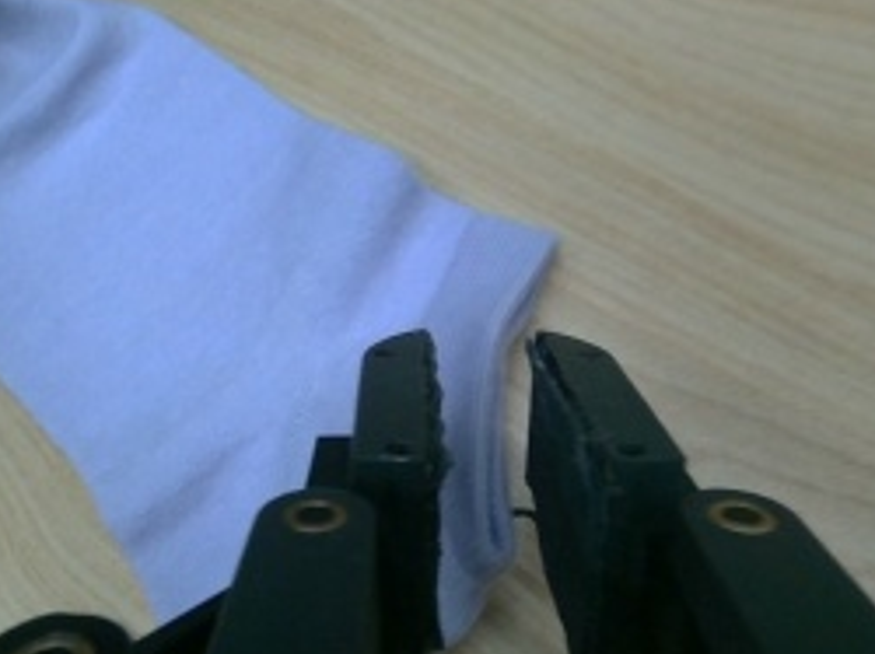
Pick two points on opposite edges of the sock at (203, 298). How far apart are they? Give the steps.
True span ≈ 8.6 cm
Endpoints: (95, 493), (305, 118)
Apparent span = √((305 - 95)² + (493 - 118)²) = 430 px
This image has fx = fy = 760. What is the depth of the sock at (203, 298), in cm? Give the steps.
Distance from the camera = focal length · true span / apparent span = 760 · 8.6 / 430 = 15.2 cm
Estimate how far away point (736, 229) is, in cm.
14.0
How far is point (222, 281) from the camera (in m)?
0.15
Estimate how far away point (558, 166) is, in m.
0.15
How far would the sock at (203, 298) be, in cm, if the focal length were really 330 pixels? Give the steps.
Distance from the camera = focal length · true span / apparent span = 330 · 8.6 / 430 = 6.6 cm
